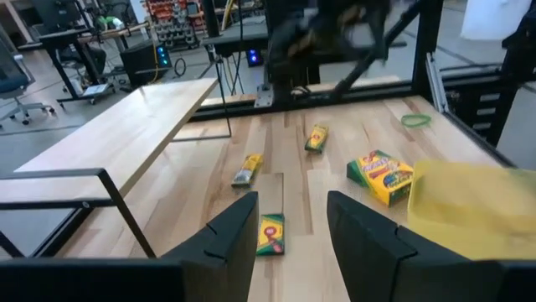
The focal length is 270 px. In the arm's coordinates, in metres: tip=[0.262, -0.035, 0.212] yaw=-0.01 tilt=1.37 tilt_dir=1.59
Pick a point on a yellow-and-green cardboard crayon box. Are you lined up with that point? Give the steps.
Yellow-and-green cardboard crayon box: at (382, 174)
Where the gripper would land if lowered straight down: below the picture
Error right in the picture ≈ 0.138 m
Error up in the picture ≈ 0.267 m
Picture right, in the arm's axes = (cos(yaw), sin(yaw)) = (cos(-0.01), sin(-0.01)) = (1.000, -0.010)
Picture up, in the arm's axes = (-sin(yaw), cos(yaw)) = (0.010, 1.000)
Move = error right * picture right + error up * picture up = 0.138 * (1.000, -0.010) + 0.267 * (0.010, 1.000) = (0.141, 0.266) m
Goal = tip + move = (0.262, -0.035) + (0.141, 0.266) = (0.403, 0.231) m
Distance to move = sqrt(0.141^2 + 0.266^2) = 0.301 m
Lined up (within 0.02 m)? 0.301 >= 0.02, so no
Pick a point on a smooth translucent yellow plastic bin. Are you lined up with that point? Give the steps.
Smooth translucent yellow plastic bin: at (471, 204)
Where the gripper would land if lowered straight down: below the picture
Error right in the picture ≈ 0.244 m
Error up in the picture ≈ 0.206 m
Picture right, in the arm's axes = (cos(yaw), sin(yaw)) = (cos(-0.01), sin(-0.01)) = (1.000, -0.010)
Picture up, in the arm's axes = (-sin(yaw), cos(yaw)) = (0.010, 1.000)
Move = error right * picture right + error up * picture up = 0.244 * (1.000, -0.010) + 0.206 * (0.010, 1.000) = (0.246, 0.204) m
Goal = tip + move = (0.262, -0.035) + (0.246, 0.204) = (0.508, 0.169) m
Distance to move = sqrt(0.246^2 + 0.204^2) = 0.320 m
Lined up (within 0.02 m)? 0.320 >= 0.02, so no
